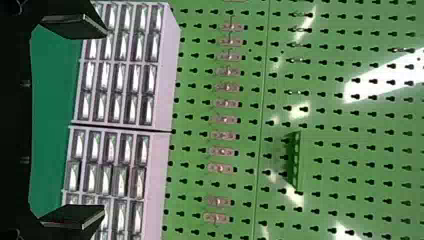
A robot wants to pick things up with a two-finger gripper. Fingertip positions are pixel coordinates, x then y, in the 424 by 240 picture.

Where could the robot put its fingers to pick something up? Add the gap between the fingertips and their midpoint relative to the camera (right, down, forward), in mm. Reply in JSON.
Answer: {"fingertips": [[286, 162], [309, 160]], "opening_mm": 63, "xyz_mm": [240, 111, 609]}

